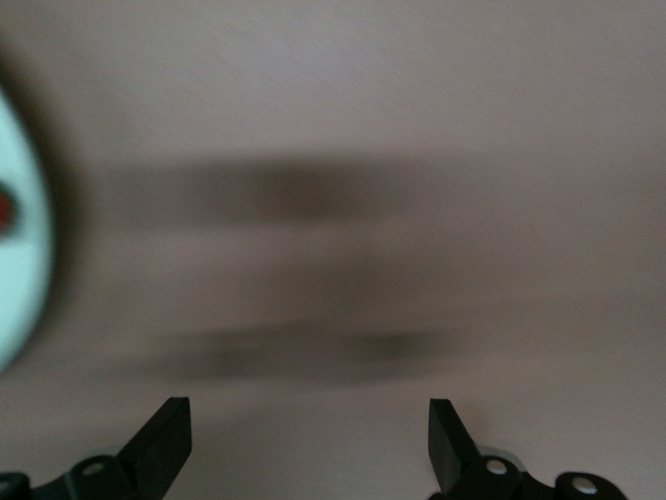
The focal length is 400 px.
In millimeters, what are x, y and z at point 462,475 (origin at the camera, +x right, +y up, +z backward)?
(33, -58, -106)

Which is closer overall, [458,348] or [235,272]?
[235,272]

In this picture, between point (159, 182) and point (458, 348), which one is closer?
point (159, 182)

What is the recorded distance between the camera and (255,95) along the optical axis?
0.170m

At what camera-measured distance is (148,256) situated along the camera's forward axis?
7.33 inches

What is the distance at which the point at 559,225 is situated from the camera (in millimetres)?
201

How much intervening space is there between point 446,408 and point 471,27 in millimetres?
154

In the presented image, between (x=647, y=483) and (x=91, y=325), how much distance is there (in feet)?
1.145

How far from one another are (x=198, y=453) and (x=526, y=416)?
19.0 centimetres

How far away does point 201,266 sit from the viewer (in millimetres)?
191

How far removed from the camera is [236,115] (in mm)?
172

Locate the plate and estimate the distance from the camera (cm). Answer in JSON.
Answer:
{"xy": [22, 260], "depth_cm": 17.1}

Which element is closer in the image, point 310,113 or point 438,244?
point 310,113

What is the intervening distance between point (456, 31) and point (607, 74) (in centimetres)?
7.3

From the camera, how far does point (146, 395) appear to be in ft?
0.686

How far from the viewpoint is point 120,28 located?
0.158 m

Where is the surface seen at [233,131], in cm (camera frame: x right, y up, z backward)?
(-4.4, 5.3, -17.4)

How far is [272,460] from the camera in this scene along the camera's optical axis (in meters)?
0.230
